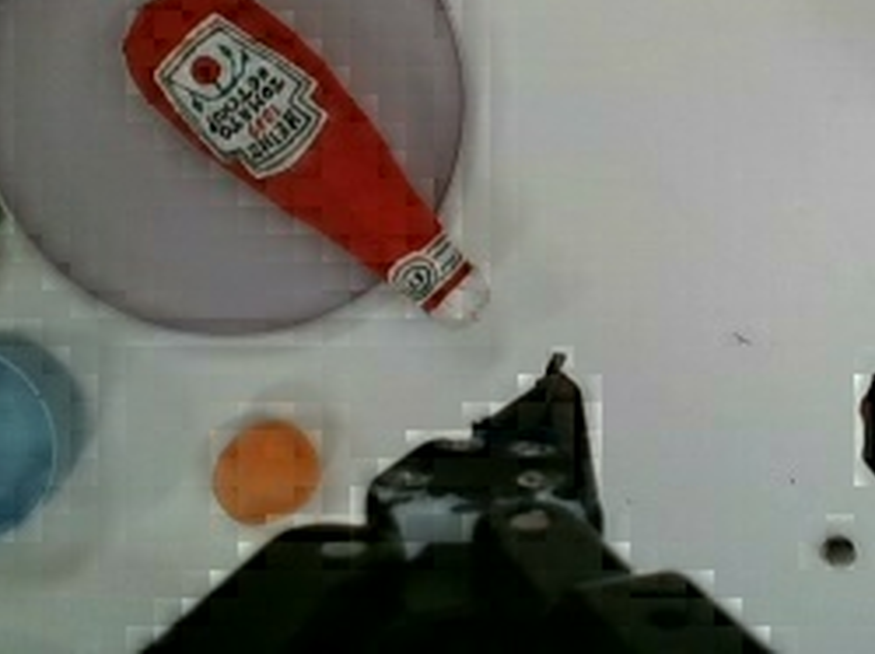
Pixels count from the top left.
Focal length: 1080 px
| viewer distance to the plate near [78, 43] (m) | 0.530 |
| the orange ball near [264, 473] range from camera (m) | 0.522 |
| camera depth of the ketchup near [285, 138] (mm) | 487 |
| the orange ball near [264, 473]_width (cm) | 5.1 |
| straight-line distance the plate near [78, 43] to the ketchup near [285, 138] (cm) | 12.8 |
